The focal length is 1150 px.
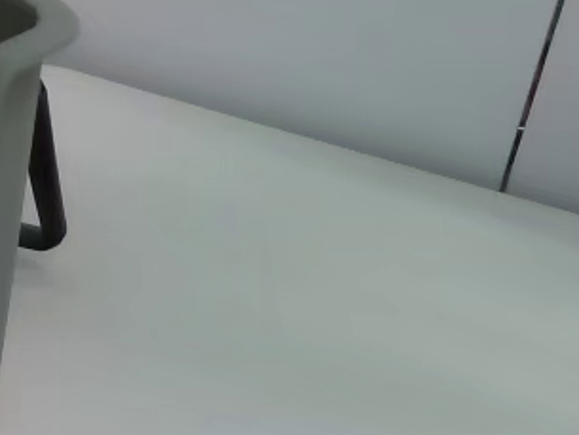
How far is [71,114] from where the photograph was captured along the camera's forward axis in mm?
811

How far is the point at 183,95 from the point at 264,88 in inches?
2.59

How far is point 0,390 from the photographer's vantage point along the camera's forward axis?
18.79 inches

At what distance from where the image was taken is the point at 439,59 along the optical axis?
2.790 feet

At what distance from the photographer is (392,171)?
841 mm

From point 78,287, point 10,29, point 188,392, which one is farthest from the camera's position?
point 78,287

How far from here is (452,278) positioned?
2.244ft

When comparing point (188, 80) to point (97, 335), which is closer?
point (97, 335)

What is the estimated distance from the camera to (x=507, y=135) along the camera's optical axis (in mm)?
855

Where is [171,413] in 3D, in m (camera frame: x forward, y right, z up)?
(0.486, -0.050, -0.083)

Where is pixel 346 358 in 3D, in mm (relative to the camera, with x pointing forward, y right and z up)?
(563, 28, -69)

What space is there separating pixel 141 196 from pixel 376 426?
25.3cm

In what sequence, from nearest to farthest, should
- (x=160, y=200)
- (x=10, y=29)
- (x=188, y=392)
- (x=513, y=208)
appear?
(x=10, y=29), (x=188, y=392), (x=160, y=200), (x=513, y=208)

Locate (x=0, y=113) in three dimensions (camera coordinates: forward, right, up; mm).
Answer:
(248, -60, 22)

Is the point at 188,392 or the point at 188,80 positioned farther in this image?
the point at 188,80

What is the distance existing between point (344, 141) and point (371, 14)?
97 mm

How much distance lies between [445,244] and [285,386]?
0.24m

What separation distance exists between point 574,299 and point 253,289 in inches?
8.15

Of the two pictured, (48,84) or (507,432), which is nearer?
(507,432)

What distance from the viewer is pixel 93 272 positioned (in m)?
0.59

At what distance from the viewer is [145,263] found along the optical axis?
61.6 cm

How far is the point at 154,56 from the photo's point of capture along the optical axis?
0.90 meters

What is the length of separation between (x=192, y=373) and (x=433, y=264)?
0.22m
